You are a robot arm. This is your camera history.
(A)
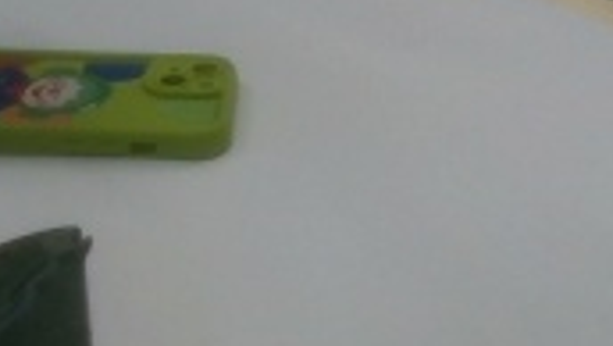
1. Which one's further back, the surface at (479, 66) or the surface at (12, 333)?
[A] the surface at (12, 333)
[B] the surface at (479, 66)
[B]
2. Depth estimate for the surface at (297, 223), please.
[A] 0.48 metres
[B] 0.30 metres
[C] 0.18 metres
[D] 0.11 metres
[B]
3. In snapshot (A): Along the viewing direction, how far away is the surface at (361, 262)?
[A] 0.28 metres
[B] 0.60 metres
[A]
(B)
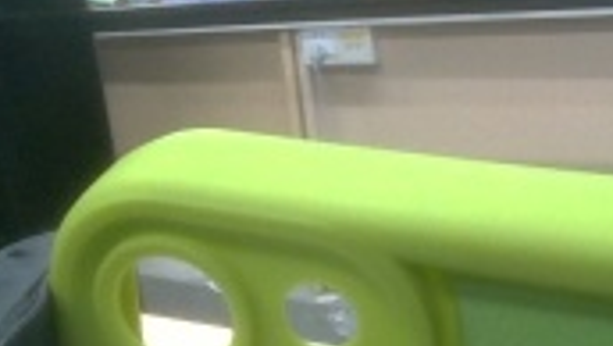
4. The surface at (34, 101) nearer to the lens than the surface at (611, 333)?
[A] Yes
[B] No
[B]
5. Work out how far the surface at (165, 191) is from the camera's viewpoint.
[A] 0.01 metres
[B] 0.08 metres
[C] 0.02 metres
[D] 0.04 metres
[B]
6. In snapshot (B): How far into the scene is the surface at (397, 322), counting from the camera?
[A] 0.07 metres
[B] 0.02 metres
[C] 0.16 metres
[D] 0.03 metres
[A]
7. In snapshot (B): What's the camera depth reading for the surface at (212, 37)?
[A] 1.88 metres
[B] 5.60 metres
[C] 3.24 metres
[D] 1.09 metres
[A]
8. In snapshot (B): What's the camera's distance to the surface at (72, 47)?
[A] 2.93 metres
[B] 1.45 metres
[B]
